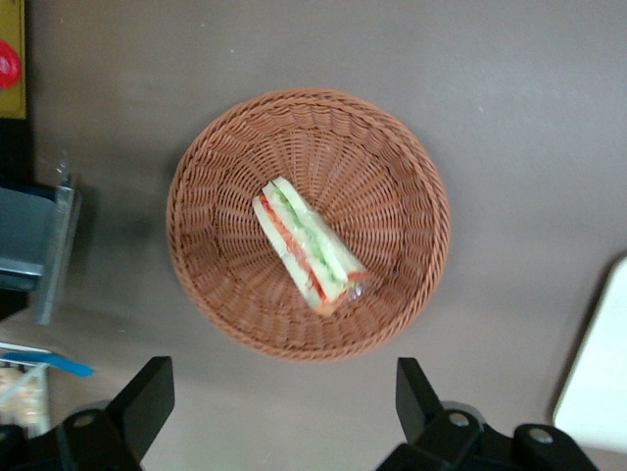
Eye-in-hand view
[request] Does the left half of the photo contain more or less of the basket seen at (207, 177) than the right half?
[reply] more
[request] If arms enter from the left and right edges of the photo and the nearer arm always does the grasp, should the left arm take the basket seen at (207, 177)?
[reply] yes
